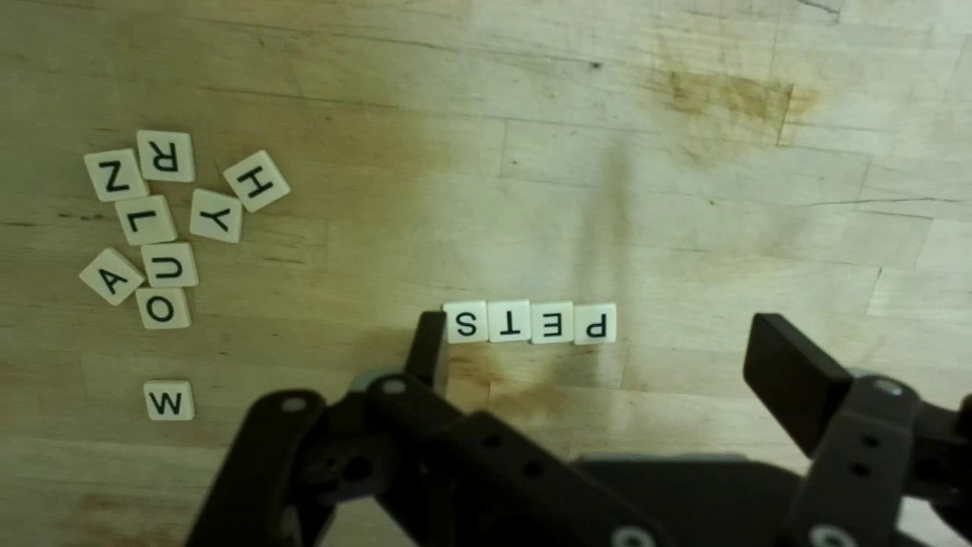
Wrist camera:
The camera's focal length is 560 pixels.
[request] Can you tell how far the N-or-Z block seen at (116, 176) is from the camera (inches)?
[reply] It's roughly 8.5 inches from the lens.
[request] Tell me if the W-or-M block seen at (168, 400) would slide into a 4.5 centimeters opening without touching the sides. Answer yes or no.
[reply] yes
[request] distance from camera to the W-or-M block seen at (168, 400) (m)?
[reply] Roughly 0.250 meters.
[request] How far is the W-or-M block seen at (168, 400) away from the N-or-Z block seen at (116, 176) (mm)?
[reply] Roughly 100 millimeters.
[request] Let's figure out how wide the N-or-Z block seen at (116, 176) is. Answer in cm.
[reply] 1.9 centimeters
